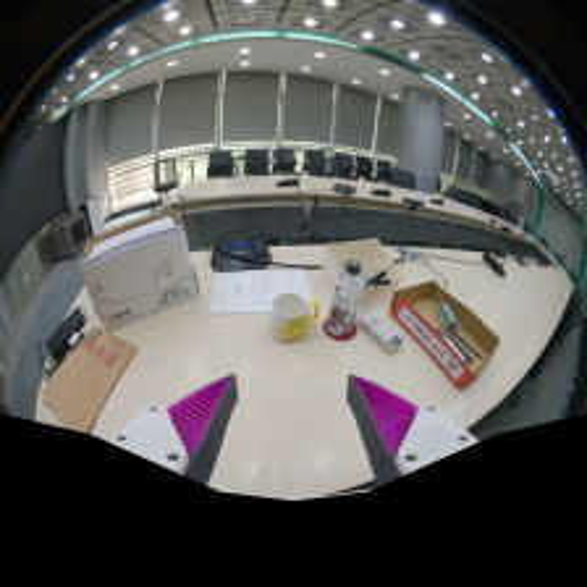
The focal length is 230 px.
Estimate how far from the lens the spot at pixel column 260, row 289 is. 68.8 centimetres.
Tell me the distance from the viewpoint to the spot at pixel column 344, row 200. 183.4 centimetres.
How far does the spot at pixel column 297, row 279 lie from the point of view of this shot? 74.5 centimetres.
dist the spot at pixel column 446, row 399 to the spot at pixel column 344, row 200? 177.3 centimetres.
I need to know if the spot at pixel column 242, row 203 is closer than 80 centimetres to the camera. No.
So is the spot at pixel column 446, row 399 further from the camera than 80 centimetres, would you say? No.
